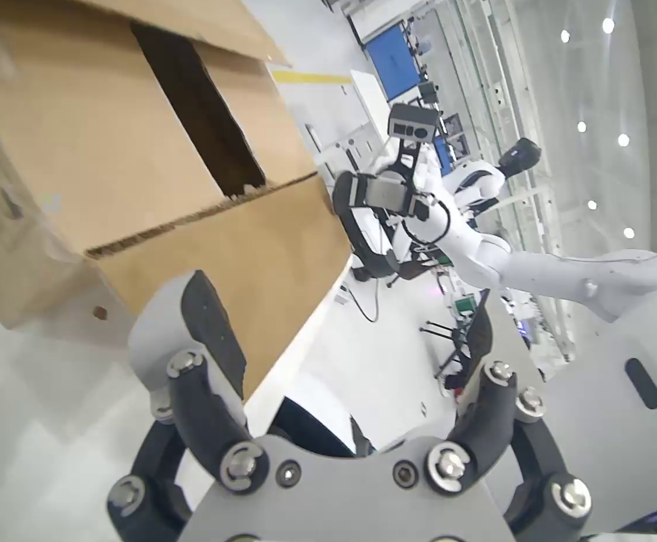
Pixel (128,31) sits 7.6 inches from the camera.
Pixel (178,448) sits 3.3 inches from the camera.
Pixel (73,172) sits 5.5 inches from the camera.
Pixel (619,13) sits 158.7 inches from the camera.
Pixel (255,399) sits 15.1 inches from the camera.
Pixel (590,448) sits 12.1 inches from the camera.
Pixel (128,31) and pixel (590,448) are 24.9 inches apart.
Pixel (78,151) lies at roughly 5.7 inches from the camera.
